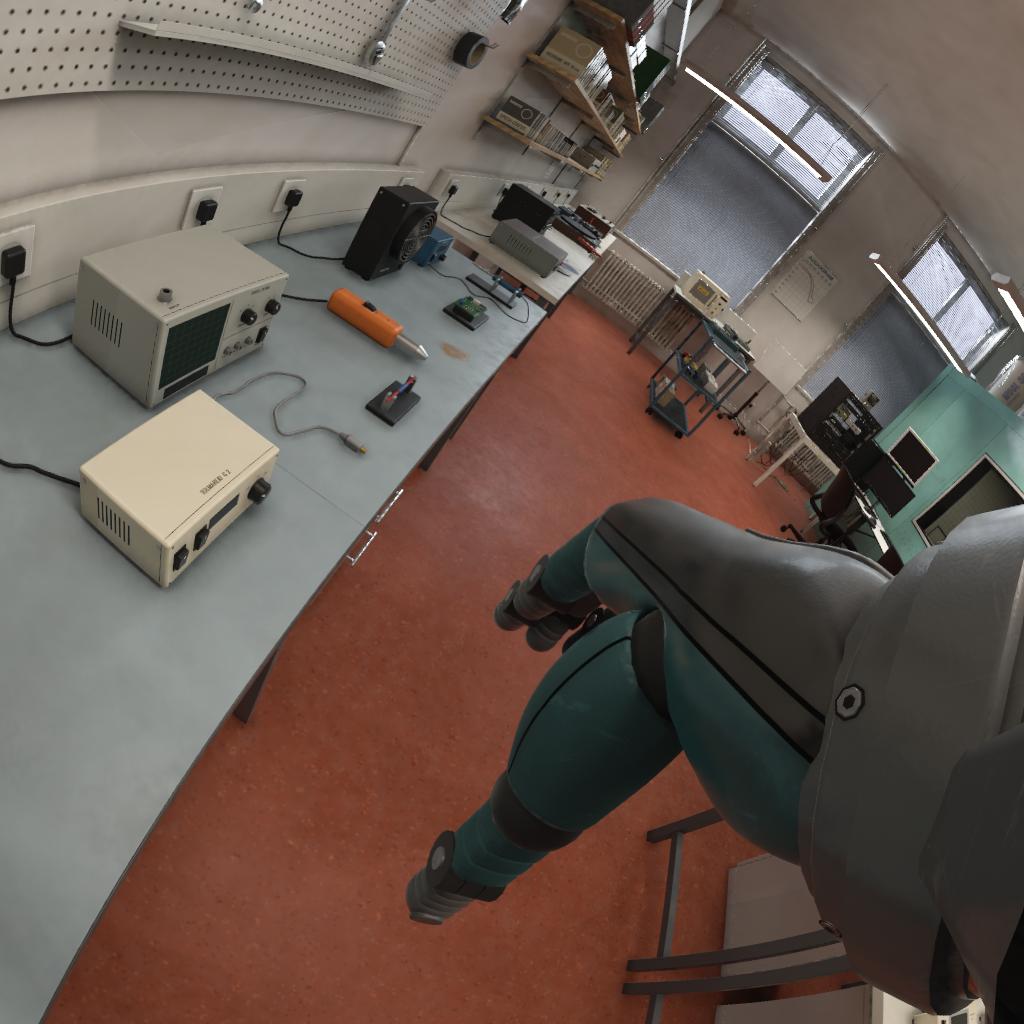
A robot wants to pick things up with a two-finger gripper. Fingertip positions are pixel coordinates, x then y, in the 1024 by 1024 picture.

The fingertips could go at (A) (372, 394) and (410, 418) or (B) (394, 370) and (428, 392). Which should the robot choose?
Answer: A

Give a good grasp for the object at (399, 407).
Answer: [[372, 393], [412, 418]]

